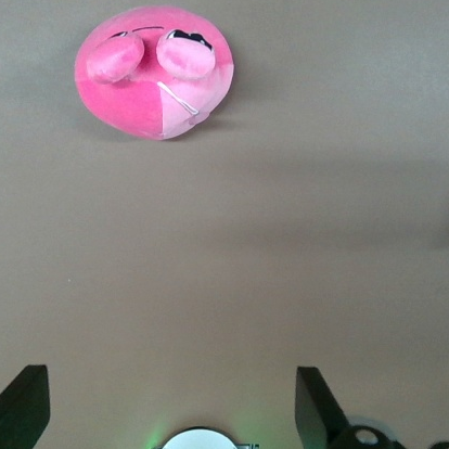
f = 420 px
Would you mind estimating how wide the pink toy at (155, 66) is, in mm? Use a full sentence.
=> Measured across, the pink toy at (155, 66) comes to 174 mm.
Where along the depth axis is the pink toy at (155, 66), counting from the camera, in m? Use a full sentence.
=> The pink toy at (155, 66) lies at roughly 0.420 m from the camera.
